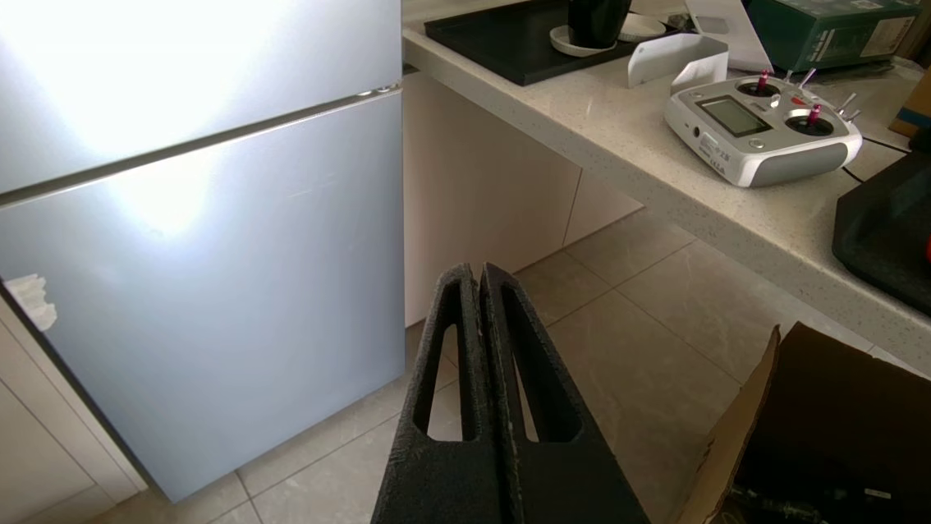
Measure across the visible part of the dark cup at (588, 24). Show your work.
True span: about 7.8 cm
Edges: (568, 24), (622, 24)
Span in pixels = 622 - 568 = 54 px
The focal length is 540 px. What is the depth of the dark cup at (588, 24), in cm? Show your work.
Distance from the camera = focal length * true span / span in pixels = 540 * 7.8 / 54 = 78.0 cm
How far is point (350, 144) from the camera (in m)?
0.863
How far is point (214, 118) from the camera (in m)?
0.710
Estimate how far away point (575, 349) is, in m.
1.485
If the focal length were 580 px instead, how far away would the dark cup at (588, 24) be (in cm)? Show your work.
Distance from the camera = focal length * true span / span in pixels = 580 * 7.8 / 54 = 83.8 cm
